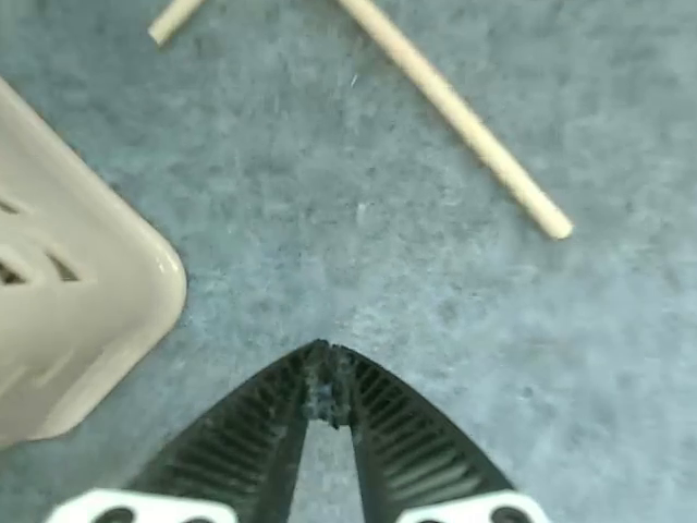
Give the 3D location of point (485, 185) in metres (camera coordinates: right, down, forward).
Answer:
(0.036, -0.022, 0.141)

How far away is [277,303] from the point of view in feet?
0.469

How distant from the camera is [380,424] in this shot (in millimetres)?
98

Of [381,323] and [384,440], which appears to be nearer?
[384,440]

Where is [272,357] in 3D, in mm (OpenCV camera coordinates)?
(-26, 28, 144)

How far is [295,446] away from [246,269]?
0.057 meters

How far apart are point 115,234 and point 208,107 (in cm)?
4.4

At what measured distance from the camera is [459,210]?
0.141 m

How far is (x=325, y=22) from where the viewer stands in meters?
0.140

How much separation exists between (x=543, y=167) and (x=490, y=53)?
0.036m

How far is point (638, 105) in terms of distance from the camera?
140 mm

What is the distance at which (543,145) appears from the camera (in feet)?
0.461

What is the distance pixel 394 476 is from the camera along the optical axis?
0.085m

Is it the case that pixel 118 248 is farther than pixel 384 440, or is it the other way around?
pixel 118 248

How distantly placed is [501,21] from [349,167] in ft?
0.195

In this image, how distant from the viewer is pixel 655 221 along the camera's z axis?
0.463 ft
